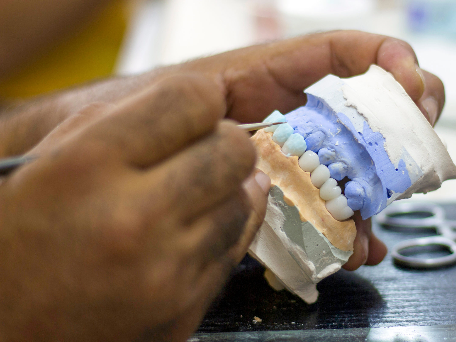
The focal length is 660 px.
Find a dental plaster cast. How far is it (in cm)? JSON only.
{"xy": [334, 155], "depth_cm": 22.4}
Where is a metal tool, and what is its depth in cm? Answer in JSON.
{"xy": [258, 125], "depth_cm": 21.3}
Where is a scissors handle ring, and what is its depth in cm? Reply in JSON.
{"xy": [427, 260], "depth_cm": 25.6}
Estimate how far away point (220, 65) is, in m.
0.288
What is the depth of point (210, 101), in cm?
17.2
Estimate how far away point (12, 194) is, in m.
0.164
